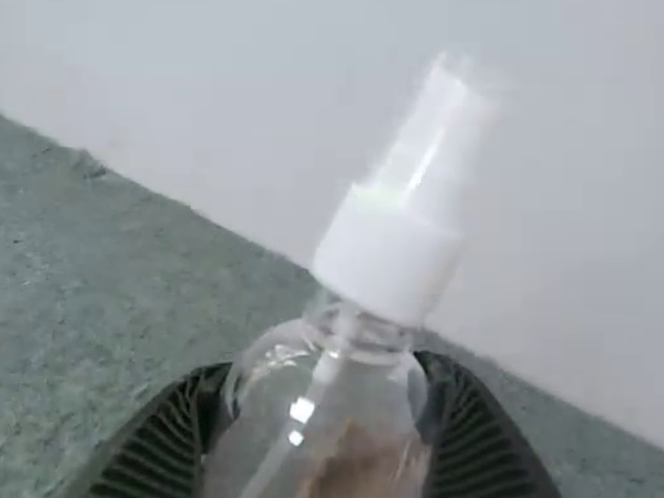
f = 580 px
Could you check which is nearer to the camera, the spot at 10,238 or the spot at 499,142?
=> spot at 499,142
How far does the spot at 587,154 lie from the point of view of this shot in inches? A rough figure will do. Leave out the unit.
=> 15
Looking at this photo, what's the depth of the spot at 383,334 in inches? A rough figure will do. Leave out the unit.
=> 4
What's the depth to the spot at 44,336 in inches? A rough figure will do. Leave out the unit.
=> 16
